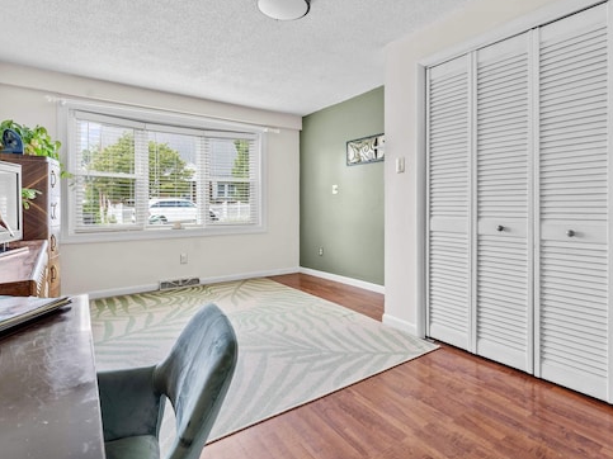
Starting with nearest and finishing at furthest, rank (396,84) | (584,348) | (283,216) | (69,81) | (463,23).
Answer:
1. (584,348)
2. (463,23)
3. (396,84)
4. (69,81)
5. (283,216)

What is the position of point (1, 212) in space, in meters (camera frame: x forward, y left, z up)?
(2.26, 1.70, 0.10)

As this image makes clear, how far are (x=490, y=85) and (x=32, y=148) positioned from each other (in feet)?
11.5

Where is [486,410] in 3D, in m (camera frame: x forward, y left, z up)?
(1.81, -0.94, -0.94)

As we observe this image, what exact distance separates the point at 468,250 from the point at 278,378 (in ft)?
4.99

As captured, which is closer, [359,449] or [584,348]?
[359,449]

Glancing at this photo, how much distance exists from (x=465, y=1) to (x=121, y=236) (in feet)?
13.5

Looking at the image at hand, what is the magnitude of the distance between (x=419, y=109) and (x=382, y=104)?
1.54 metres

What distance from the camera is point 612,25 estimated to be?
1.74 metres

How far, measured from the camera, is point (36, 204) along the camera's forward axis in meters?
2.94

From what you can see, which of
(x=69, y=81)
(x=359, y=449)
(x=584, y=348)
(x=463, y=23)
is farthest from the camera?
(x=69, y=81)

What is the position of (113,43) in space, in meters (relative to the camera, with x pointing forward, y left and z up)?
(3.20, 1.55, 1.52)

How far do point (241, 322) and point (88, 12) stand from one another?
102 inches

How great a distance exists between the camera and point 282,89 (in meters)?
4.31

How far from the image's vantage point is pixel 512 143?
220 centimetres

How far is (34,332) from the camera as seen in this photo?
3.31 feet

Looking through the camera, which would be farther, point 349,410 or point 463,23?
point 463,23

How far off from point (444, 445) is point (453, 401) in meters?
0.40

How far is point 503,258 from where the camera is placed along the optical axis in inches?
89.3

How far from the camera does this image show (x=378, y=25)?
2.72 m

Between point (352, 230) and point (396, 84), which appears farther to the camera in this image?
point (352, 230)

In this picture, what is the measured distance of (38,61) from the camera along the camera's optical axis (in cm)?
367

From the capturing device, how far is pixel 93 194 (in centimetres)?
433
